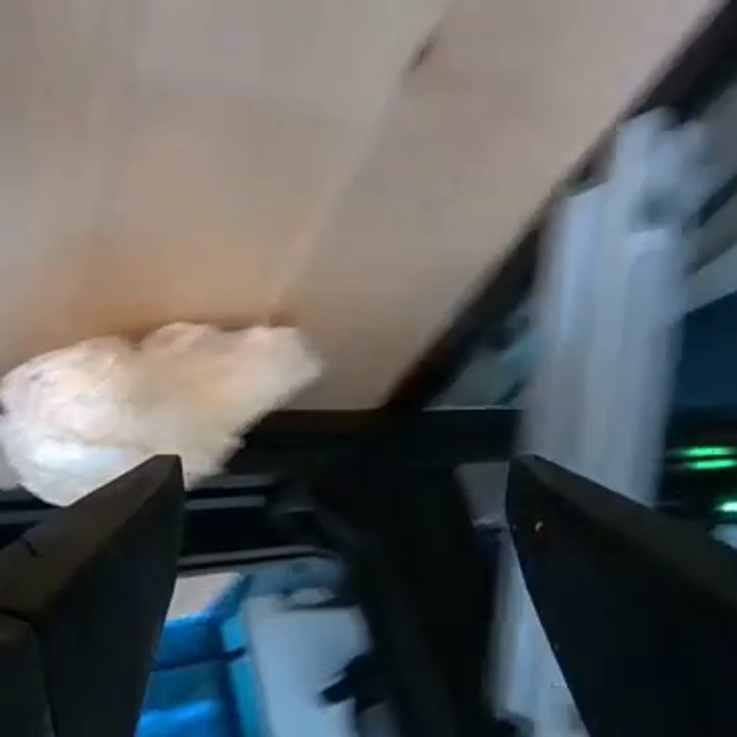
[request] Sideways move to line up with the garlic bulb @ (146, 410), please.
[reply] 40mm left
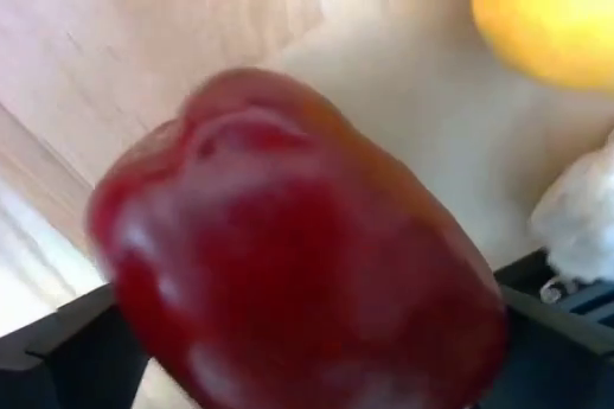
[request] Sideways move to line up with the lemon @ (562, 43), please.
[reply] 39mm right
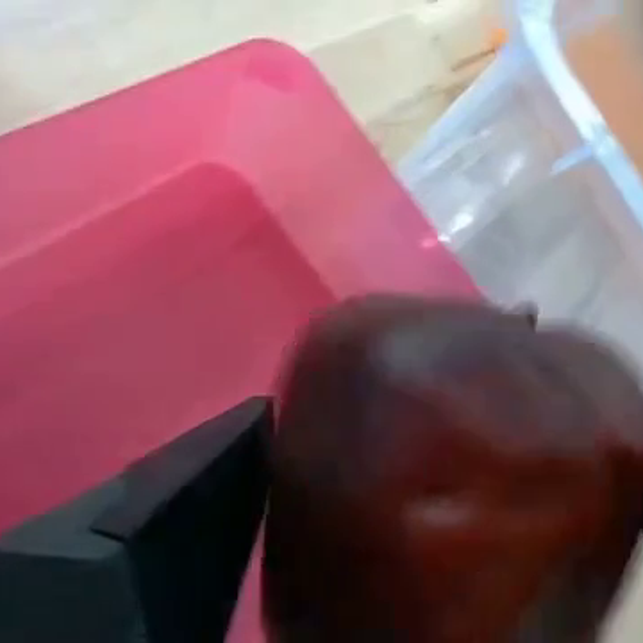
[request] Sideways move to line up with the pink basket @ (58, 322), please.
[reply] 133mm left
